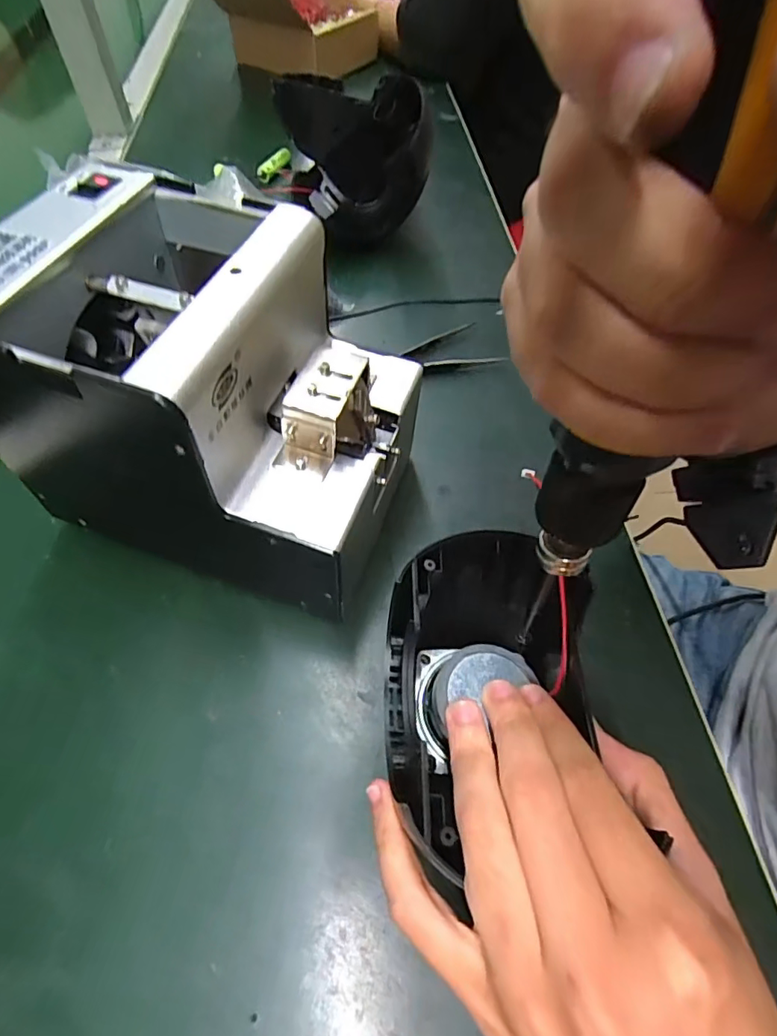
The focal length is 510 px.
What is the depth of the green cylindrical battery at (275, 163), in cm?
54.1
